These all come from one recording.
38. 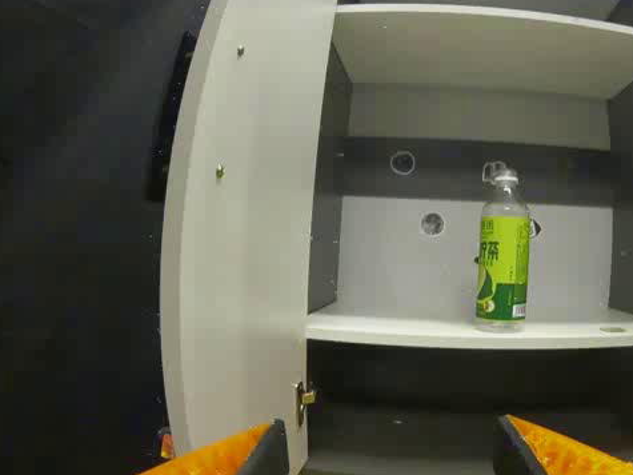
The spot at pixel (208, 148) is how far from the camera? 22.7 cm
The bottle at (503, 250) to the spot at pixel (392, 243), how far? 27.9 cm
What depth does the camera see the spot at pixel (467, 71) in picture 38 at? 61.9 cm
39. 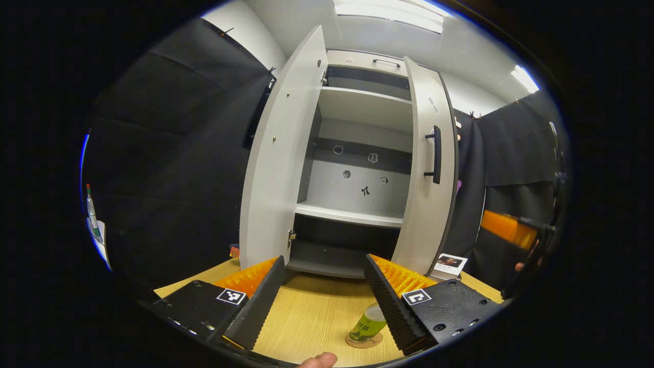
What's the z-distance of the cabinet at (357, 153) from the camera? 70.3 cm
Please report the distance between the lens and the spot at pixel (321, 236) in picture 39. 70.3 cm
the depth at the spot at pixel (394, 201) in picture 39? 71.1 cm
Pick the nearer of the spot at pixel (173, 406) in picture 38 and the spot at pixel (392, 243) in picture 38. the spot at pixel (173, 406) in picture 38
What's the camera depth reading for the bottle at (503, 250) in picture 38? 44.1 cm
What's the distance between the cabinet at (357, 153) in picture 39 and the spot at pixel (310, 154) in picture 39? 21.2 cm
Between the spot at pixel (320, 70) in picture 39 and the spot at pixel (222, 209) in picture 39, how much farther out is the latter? 49.4 cm
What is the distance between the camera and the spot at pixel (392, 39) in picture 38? 54.4 cm
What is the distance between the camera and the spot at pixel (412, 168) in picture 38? 70.1 cm
